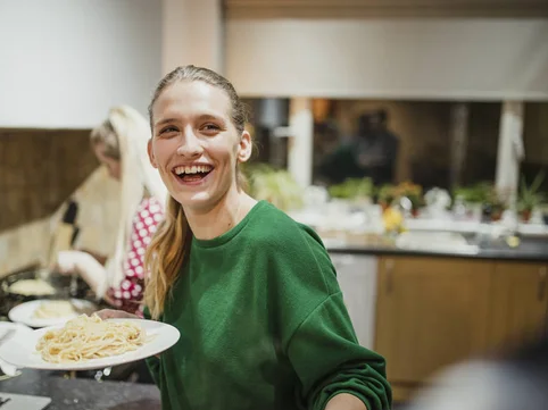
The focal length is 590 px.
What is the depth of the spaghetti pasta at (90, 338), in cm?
65.2
